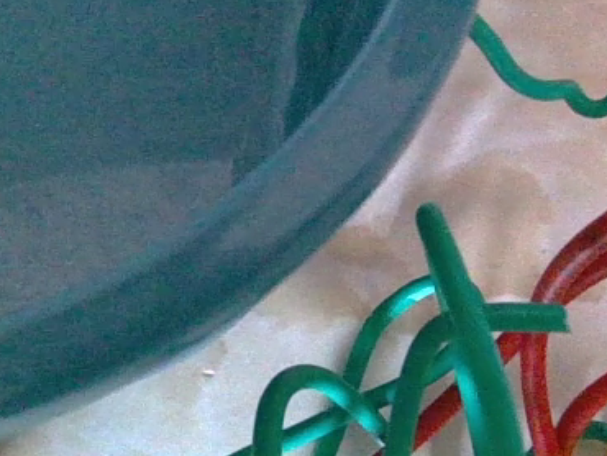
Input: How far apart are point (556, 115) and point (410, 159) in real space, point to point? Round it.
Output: Estimated: 1 in.
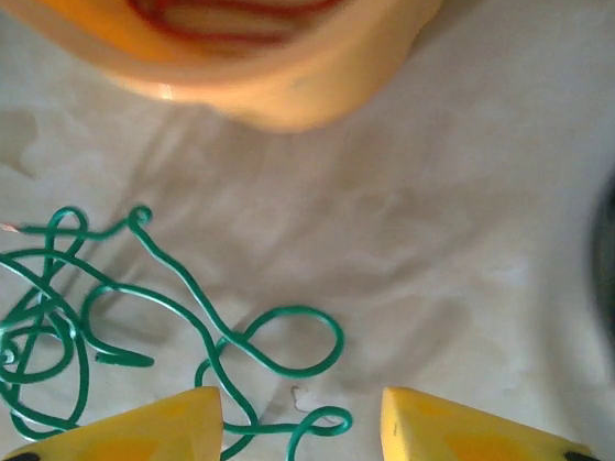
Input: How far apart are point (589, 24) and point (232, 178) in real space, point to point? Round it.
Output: Estimated: 5 in.
